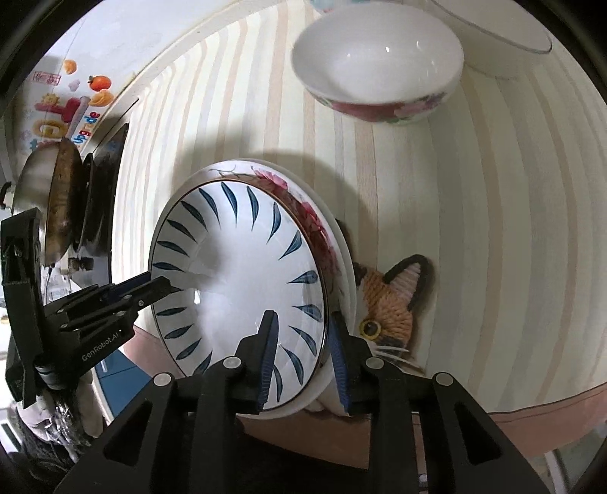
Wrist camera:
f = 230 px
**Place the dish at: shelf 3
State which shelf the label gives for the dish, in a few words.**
Shelf 3

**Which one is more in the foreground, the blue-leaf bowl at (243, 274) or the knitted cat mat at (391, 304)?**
The knitted cat mat

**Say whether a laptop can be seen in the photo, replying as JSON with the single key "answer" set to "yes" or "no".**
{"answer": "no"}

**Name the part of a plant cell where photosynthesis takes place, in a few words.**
The chloroplast

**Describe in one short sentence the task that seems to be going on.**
A gripper is handling or stacking dishes on a table.

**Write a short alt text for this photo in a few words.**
Gripper over patterned dishes on striped tablecloth

